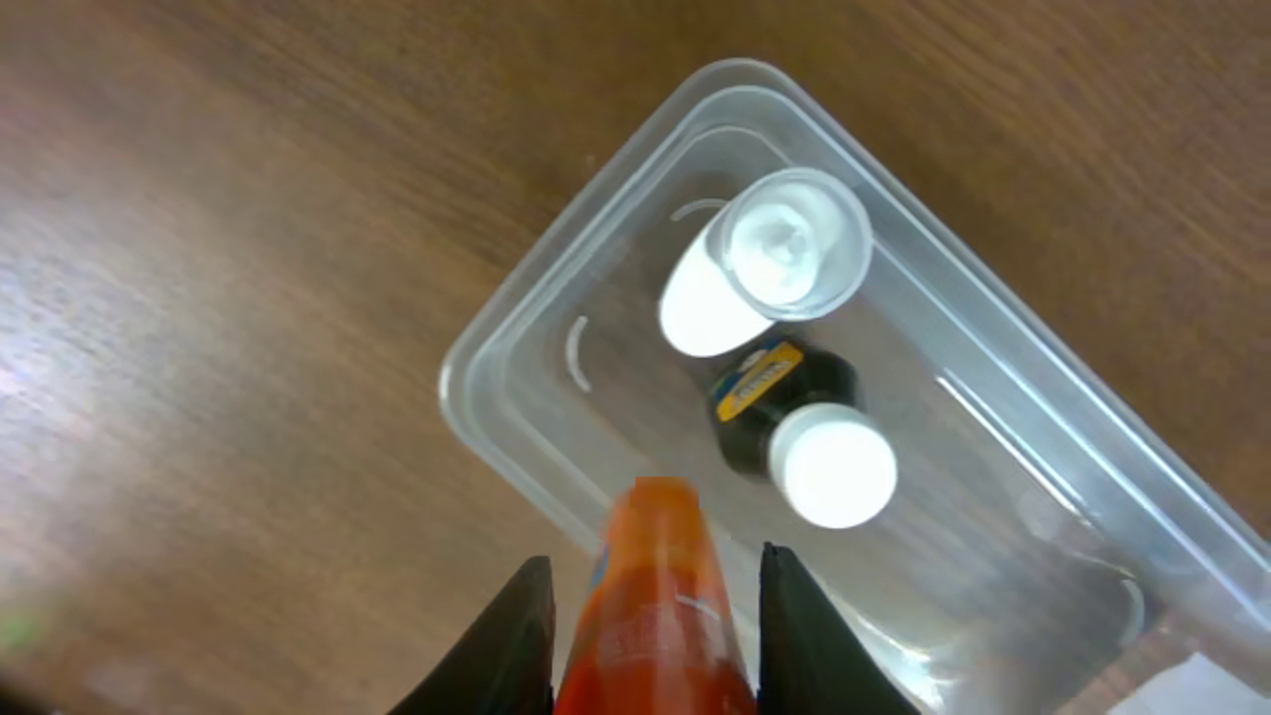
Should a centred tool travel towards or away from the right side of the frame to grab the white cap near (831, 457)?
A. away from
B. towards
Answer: B.
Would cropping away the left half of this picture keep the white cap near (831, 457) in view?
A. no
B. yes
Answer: B.
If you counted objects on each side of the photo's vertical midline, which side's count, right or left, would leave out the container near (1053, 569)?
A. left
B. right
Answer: A.
